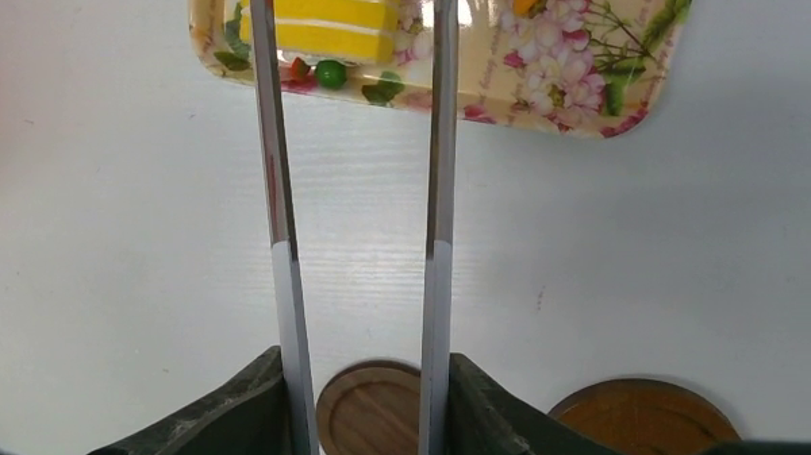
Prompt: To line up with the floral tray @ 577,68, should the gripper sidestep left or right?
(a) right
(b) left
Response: (a) right

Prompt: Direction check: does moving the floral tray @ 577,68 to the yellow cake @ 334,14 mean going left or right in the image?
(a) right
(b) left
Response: (b) left

